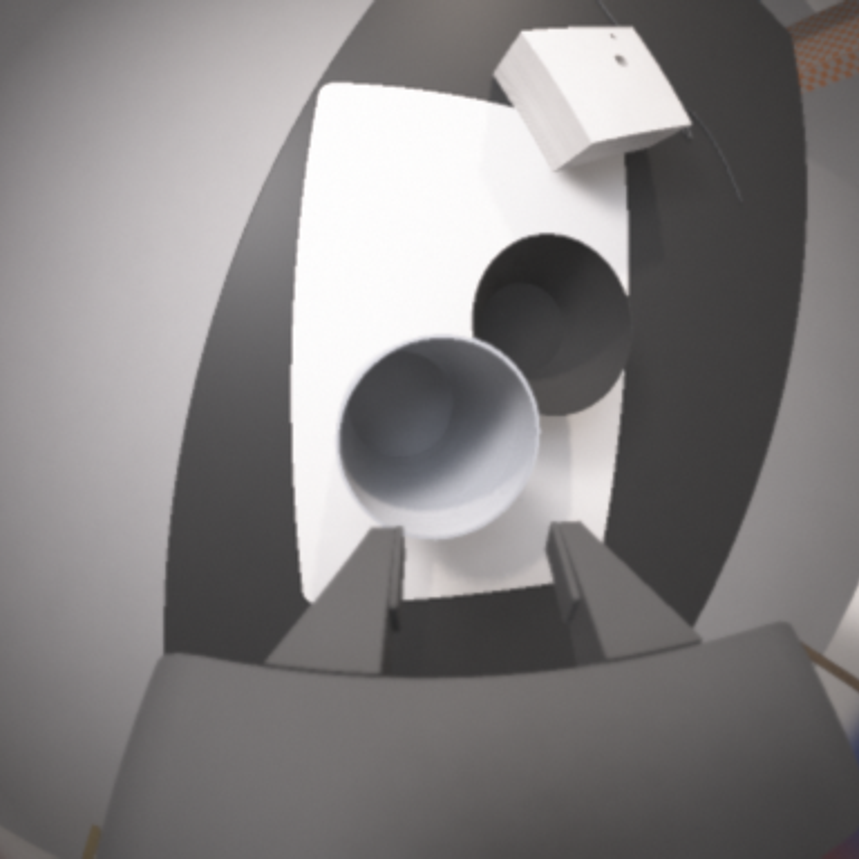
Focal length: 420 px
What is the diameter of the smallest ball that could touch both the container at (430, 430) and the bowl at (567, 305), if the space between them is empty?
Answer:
0.3 inches
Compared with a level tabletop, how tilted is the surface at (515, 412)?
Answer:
89°
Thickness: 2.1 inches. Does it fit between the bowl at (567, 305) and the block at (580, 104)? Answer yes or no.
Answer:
Yes
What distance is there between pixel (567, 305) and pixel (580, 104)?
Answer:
6.6 inches
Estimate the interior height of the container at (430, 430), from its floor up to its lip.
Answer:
5.2 inches
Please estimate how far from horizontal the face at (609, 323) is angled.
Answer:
68°
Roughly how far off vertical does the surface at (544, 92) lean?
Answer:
0°
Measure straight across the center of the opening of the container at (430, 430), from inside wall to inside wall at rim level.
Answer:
3.6 inches
